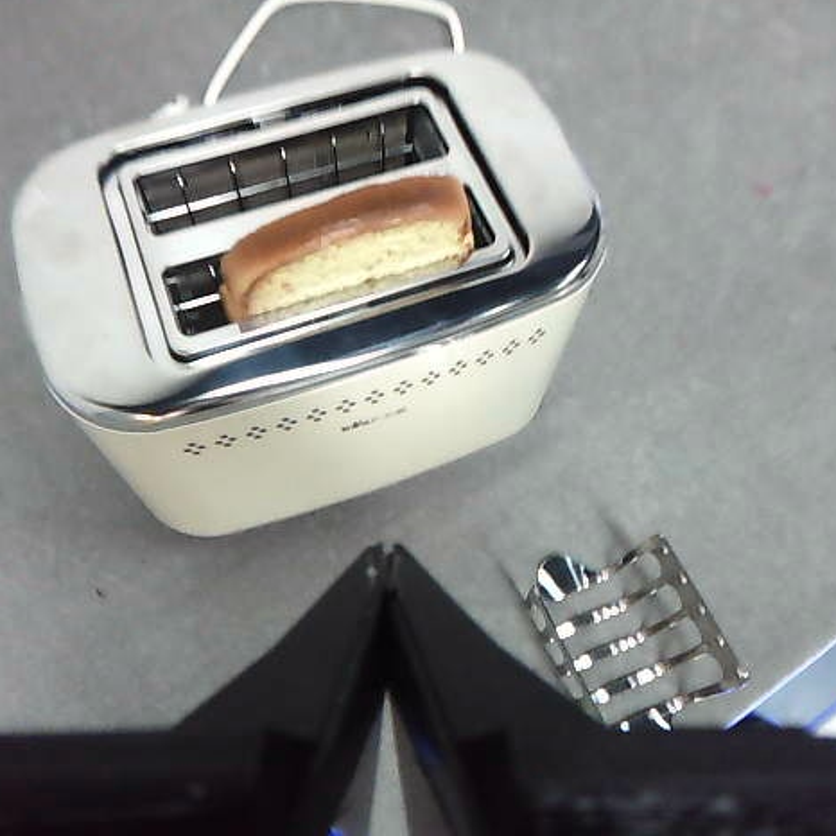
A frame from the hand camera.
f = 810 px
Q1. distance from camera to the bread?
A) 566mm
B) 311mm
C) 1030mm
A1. B

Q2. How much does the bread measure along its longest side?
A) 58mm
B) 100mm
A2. B

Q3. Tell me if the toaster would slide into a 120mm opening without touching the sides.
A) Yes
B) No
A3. B

